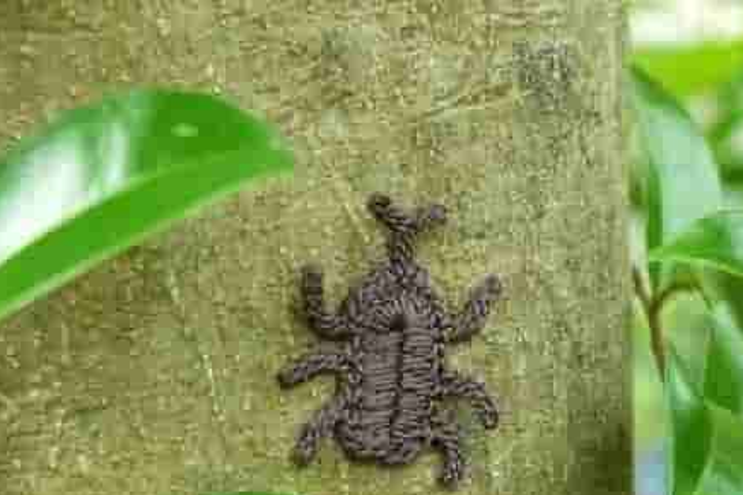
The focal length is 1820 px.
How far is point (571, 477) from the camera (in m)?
0.323
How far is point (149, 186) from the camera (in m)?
0.244
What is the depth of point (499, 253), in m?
0.309
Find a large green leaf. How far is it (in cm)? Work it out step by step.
Location: (672, 163)
Endpoints: (639, 70), (685, 226)
Size in pixels = √((685 - 639)² + (226 - 70)²) = 163 px
Actual size ≈ 3.2 cm
Distance = focal length × actual size / size in pixels = 1820 × 3.2 / 163 = 35.7 cm
